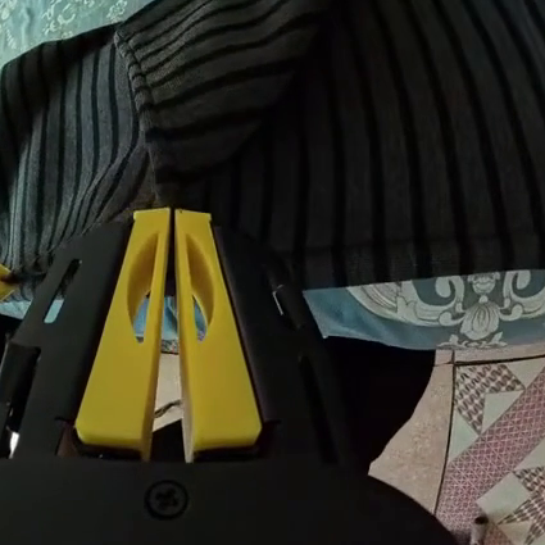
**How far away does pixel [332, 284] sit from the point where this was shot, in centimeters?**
It's 26.8 centimeters away.

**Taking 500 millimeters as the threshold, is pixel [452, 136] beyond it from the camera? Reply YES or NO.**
NO

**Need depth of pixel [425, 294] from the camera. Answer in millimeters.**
Looks like 262 millimeters.

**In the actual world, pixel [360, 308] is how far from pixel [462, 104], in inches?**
6.7 inches or so.

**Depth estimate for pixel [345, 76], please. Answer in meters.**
Maybe 0.268 meters.

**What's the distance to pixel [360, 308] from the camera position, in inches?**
Approximately 11.1 inches.

